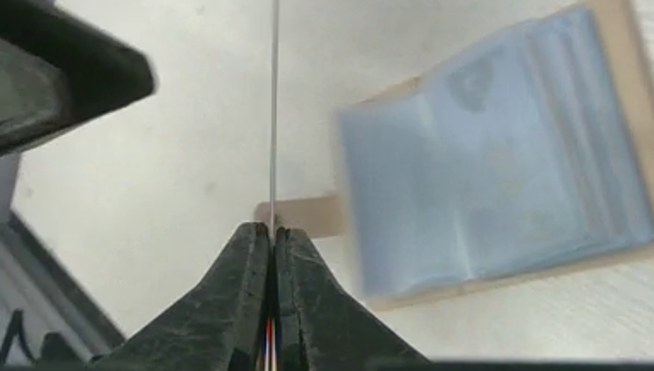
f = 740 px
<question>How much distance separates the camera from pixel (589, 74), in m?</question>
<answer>The depth is 0.300 meters.</answer>
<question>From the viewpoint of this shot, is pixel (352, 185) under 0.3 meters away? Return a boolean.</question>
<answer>False</answer>
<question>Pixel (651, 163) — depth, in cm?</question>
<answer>Pixel (651, 163) sits about 28.5 centimeters away.</answer>
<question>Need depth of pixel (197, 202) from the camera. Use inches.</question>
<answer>About 19.2 inches from the camera.</answer>
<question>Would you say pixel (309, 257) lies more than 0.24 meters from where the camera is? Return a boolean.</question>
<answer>False</answer>
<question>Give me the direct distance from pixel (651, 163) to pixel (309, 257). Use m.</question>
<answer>It's about 0.206 meters.</answer>
